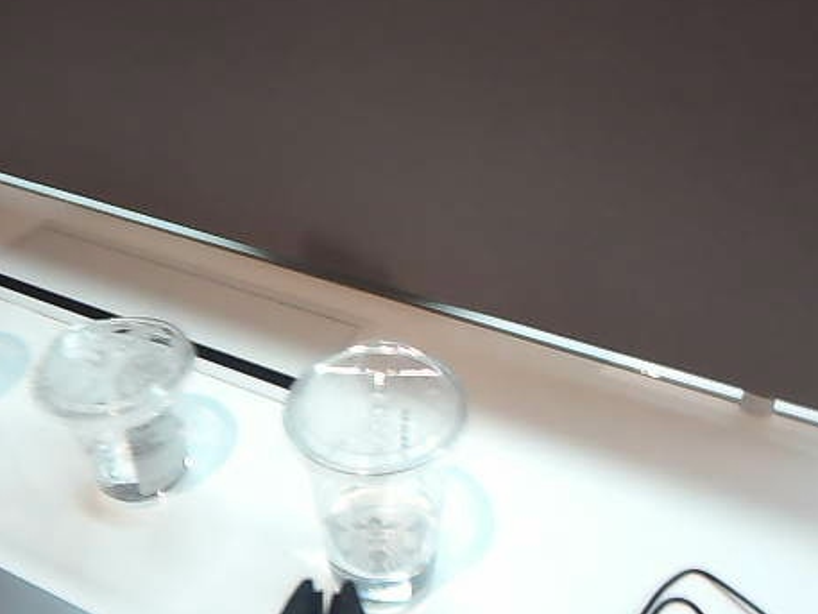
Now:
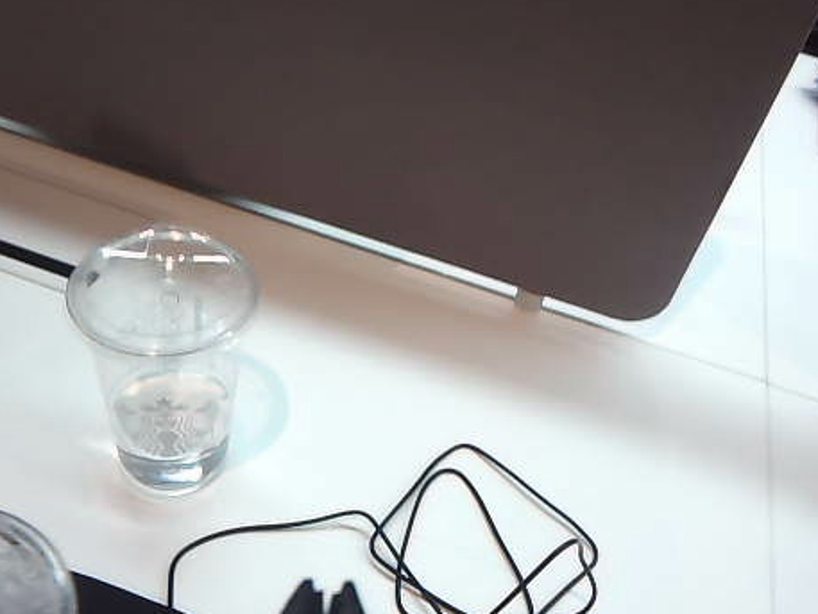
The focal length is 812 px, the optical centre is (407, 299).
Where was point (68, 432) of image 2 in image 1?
[283, 543]
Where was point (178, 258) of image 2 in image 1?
[386, 373]
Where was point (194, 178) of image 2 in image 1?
[395, 285]
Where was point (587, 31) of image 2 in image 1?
[812, 113]
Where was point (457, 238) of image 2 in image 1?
[669, 338]
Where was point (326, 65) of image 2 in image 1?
[524, 170]
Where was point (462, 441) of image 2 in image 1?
[692, 566]
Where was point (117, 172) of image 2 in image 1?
[324, 283]
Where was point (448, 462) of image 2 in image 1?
[676, 590]
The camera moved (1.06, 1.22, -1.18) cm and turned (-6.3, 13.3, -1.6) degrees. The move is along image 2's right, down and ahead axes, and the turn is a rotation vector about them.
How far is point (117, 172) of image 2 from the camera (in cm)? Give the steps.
In image 1: (324, 283)
Lens distortion: small
With the camera's turn undone = (324, 283) rotated by (6.3, -13.3, 1.6) degrees = (125, 184)
Parallax in y = 184 − 172 = 12 px
Pixels from centre = 184 − 299 = -115 px
Depth = (focal length × move down − pixels from centre × move ahead) ÷ parallax = (812 × 1.22 − (-115) × (-1.18)) ÷ 12 = (990.64 − 135.7) ÷ 12 = 854.94 ÷ 12 = 71.2 cm
